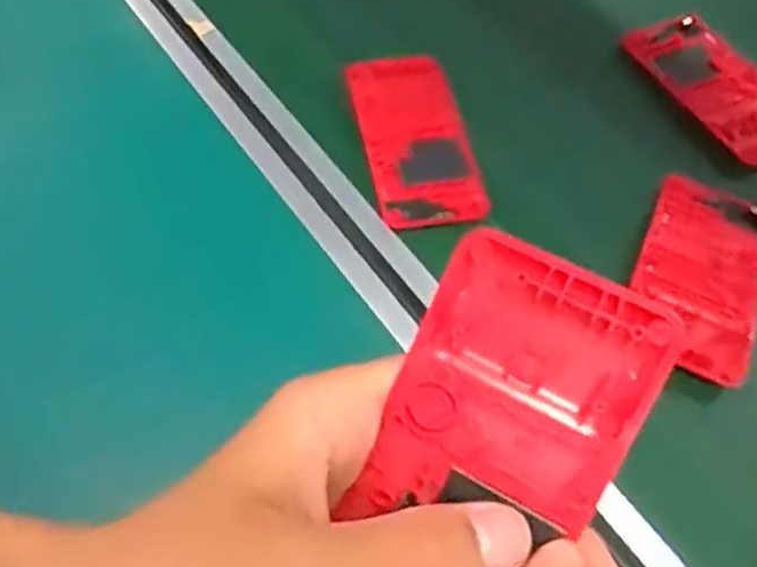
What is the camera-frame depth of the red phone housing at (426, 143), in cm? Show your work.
Edge pixels: (396, 57), (441, 225)
Actual size parallel to the image plane ≈ 10.6 cm
Size in pixels = sqrt((441 - 396)^2 + (225 - 57)^2) = 174 px
Focal length ≈ 790 px
Depth = focal length * actual size / size in pixels = 790 * 10.6 / 174 = 48.1 cm
